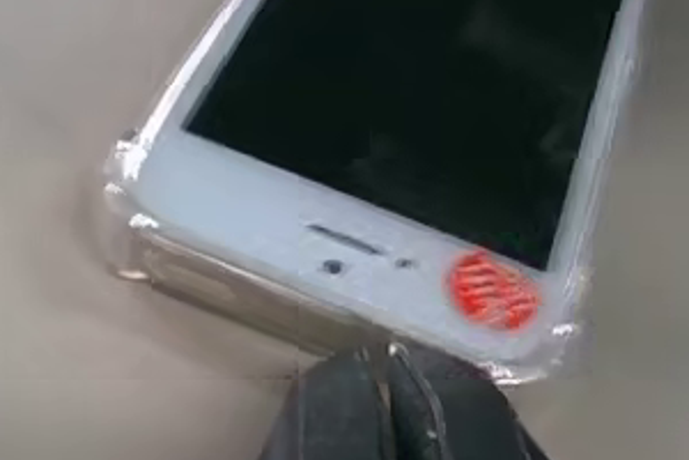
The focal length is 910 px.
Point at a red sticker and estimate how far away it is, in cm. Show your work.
Position in the image: (490, 290)
Opposite edges: (451, 270), (531, 319)
Span in pixels = sqrt((531 - 451)^2 + (319 - 270)^2) = 94 px
Real span ≈ 1.1 cm
Depth = focal length * real span / span in pixels = 910 * 1.1 / 94 = 10.6 cm
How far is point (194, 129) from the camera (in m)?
0.113
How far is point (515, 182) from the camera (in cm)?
12.0
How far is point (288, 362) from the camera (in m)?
0.109
